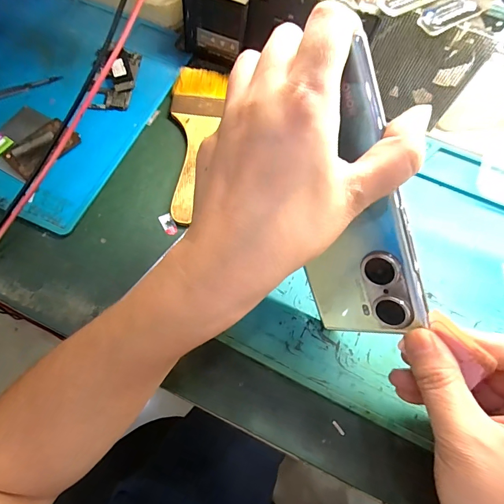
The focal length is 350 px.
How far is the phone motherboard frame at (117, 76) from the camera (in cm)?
33.0
